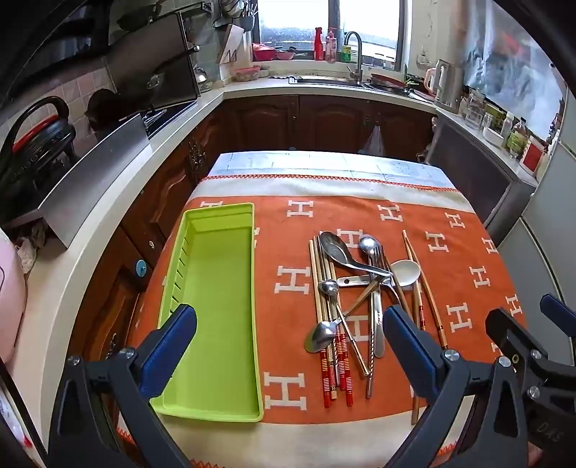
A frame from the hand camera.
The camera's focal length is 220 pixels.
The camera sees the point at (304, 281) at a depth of 305 mm.
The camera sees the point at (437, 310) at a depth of 262 mm.
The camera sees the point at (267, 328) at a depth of 263 mm.
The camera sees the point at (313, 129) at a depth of 981 mm.
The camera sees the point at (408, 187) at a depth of 456 mm.
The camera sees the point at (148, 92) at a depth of 503 mm.
